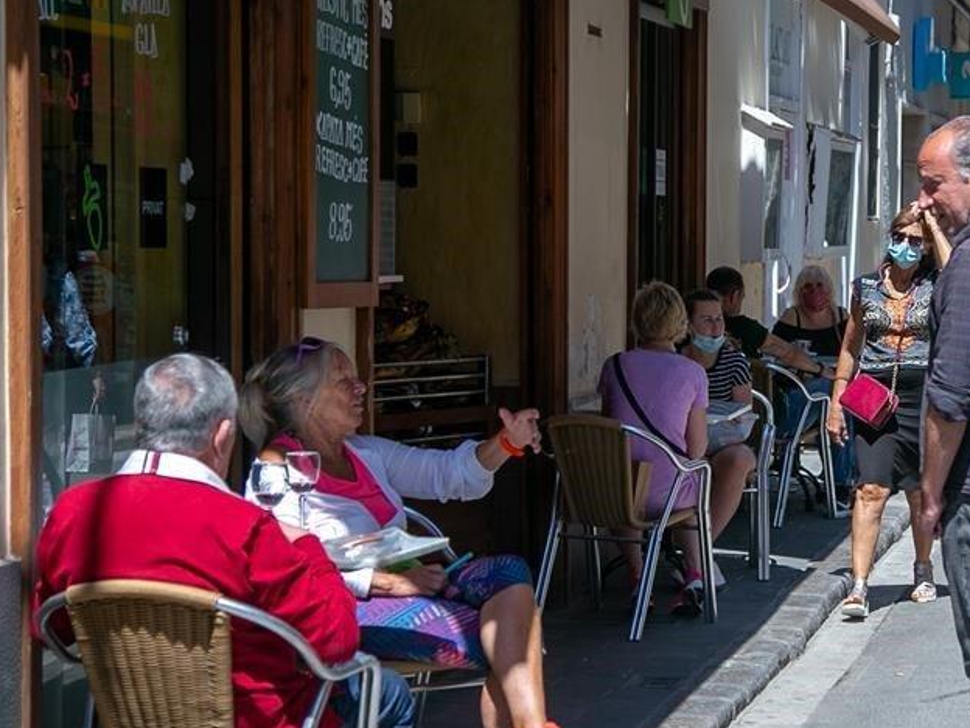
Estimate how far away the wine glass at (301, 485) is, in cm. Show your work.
Endpoints: (302, 450), (302, 529)
Physical size ≈ 20.1 cm
Apparent size = 529 - 450 = 79 px
Focal length ≈ 2410 px
Depth = focal length × physical size / apparent size = 2410 × 20.1 / 79 = 613.2 cm
